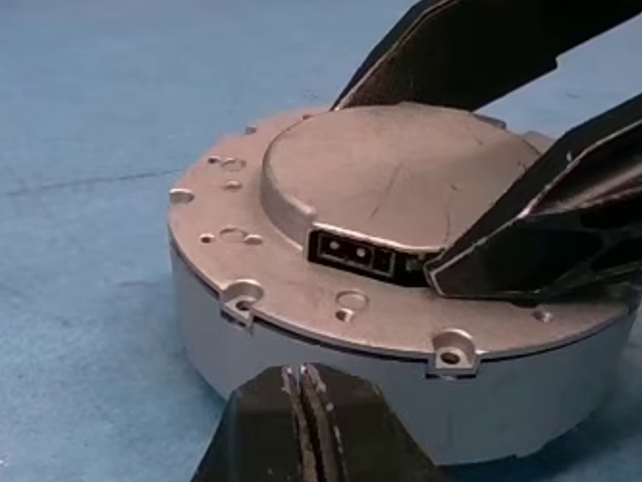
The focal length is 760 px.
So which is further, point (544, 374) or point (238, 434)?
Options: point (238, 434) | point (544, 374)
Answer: point (544, 374)
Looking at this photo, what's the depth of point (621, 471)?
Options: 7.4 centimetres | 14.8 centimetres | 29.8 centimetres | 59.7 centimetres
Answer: 14.8 centimetres
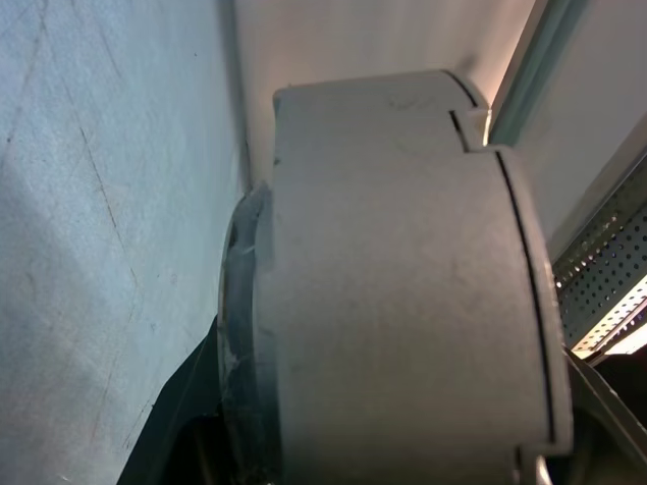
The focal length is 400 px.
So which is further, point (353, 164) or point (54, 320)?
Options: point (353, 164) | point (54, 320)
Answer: point (54, 320)
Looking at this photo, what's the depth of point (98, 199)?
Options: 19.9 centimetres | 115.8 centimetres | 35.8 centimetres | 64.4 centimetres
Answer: 19.9 centimetres
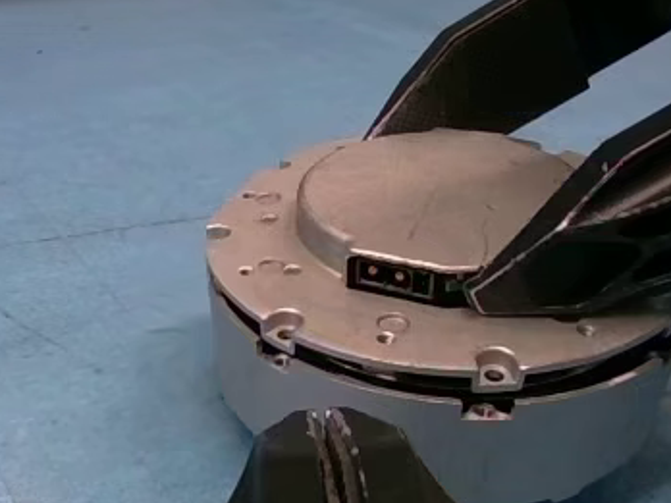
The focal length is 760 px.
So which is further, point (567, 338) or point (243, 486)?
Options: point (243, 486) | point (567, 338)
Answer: point (567, 338)
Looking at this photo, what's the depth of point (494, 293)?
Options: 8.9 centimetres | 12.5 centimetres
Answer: 12.5 centimetres
